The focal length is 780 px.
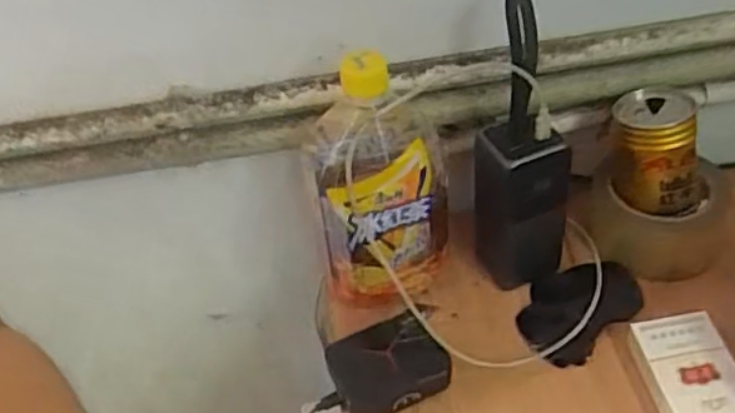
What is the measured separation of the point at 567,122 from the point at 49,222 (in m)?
0.451

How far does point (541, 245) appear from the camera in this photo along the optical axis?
2.126 ft

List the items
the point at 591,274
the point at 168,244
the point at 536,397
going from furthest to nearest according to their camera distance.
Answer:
the point at 168,244
the point at 591,274
the point at 536,397

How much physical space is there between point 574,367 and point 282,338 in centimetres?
32.0

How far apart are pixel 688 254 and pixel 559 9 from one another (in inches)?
8.62

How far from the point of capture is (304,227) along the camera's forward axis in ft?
2.177

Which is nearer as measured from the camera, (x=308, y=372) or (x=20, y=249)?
(x=20, y=249)

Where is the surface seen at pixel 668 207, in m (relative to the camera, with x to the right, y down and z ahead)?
(0.229, 0.000, 0.584)

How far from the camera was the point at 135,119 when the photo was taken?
1.814 feet

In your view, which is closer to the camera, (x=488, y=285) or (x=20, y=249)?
(x=488, y=285)

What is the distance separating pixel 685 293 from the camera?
0.589 metres

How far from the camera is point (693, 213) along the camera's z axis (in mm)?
591

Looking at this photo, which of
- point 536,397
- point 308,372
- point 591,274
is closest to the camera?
point 536,397

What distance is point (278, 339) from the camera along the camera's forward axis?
768mm

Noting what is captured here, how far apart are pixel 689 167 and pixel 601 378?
0.169 m

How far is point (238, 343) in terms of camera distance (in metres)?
0.774

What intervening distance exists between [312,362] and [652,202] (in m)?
0.373

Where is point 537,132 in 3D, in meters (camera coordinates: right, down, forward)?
(0.117, -0.051, 0.528)

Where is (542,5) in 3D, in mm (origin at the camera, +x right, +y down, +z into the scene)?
(139, -159, 608)

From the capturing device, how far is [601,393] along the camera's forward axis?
523 millimetres

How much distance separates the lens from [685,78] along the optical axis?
2.028 ft

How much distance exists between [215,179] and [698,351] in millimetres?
382

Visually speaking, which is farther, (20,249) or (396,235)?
(20,249)
